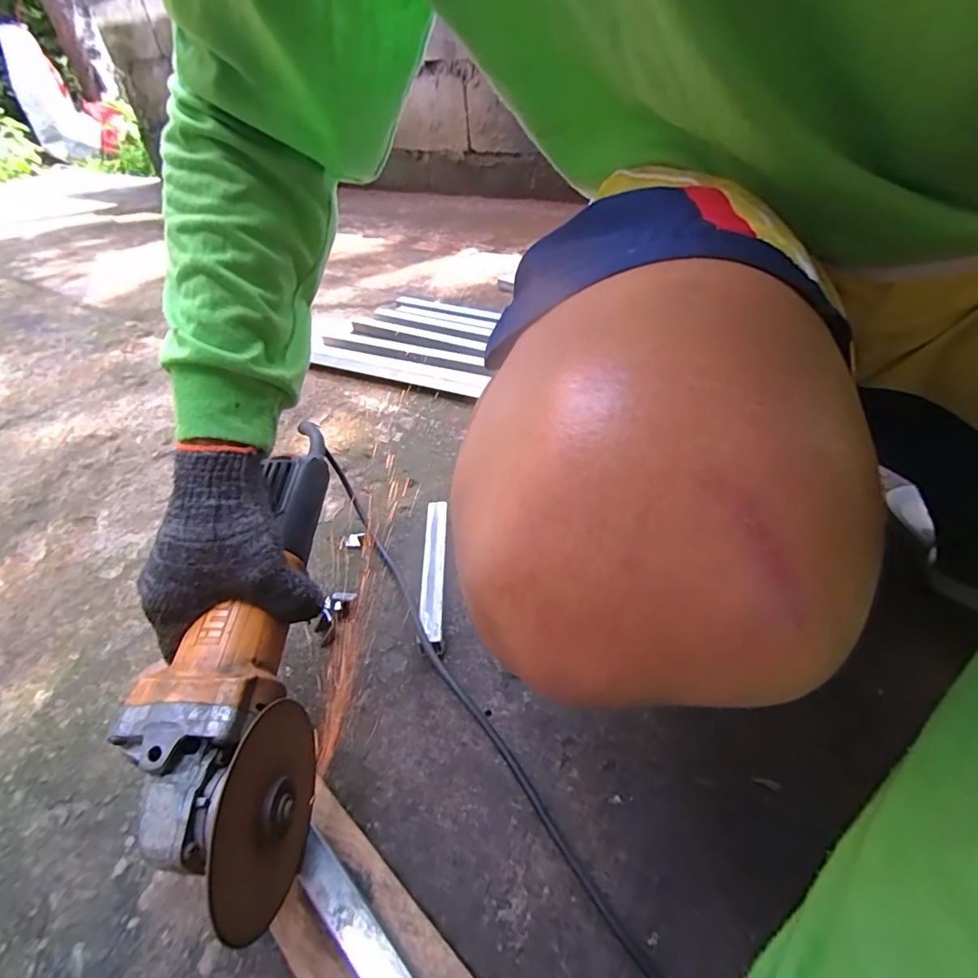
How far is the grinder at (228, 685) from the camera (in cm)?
33.3
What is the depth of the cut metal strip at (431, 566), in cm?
46.9
